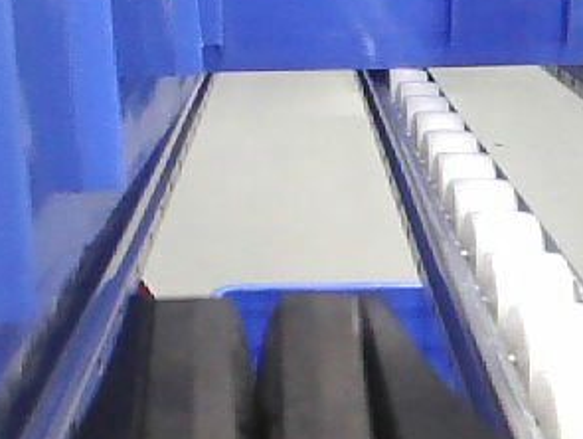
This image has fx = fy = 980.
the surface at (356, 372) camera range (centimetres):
9.6
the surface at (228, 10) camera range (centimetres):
58.5
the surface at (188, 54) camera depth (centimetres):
50.1
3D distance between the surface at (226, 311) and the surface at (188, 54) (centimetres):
40.8
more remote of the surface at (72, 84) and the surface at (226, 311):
surface at (72, 84)
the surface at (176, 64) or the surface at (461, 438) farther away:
surface at (176, 64)
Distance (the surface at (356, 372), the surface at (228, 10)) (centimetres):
51.1
